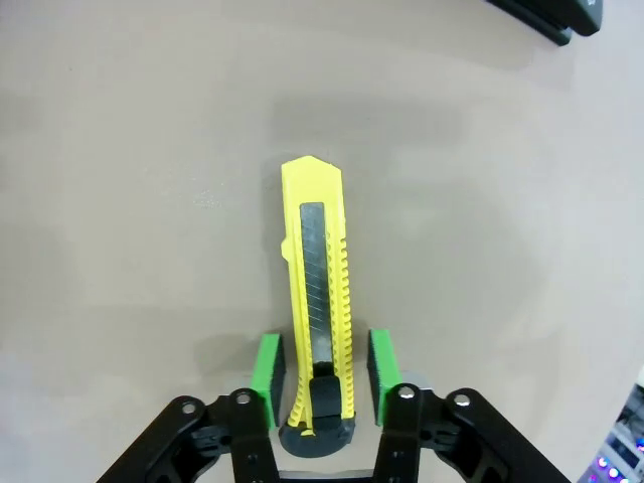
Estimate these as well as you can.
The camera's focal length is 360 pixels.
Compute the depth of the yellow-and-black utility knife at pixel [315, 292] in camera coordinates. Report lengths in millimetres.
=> 145 millimetres
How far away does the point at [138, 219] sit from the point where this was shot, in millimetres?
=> 137 millimetres
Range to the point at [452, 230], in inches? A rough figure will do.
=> 6 inches
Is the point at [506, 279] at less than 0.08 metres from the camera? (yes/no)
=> no
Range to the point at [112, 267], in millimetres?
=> 141 millimetres
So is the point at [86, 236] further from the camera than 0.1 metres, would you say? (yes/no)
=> yes
